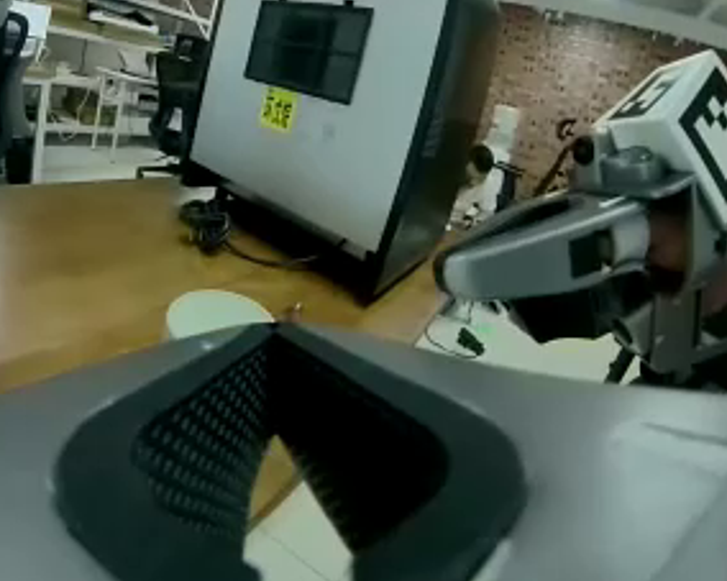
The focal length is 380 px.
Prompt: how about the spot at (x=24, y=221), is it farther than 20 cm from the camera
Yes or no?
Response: yes

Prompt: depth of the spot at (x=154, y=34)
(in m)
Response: The camera is 2.574 m from the spot at (x=154, y=34).

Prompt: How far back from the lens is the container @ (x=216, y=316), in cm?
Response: About 28.5 cm from the camera.

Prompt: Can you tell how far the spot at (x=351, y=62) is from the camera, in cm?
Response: Close to 45.3 cm.

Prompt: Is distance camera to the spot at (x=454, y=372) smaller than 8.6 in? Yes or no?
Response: yes

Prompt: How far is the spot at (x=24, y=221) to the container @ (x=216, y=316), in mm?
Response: About 377 mm apart.

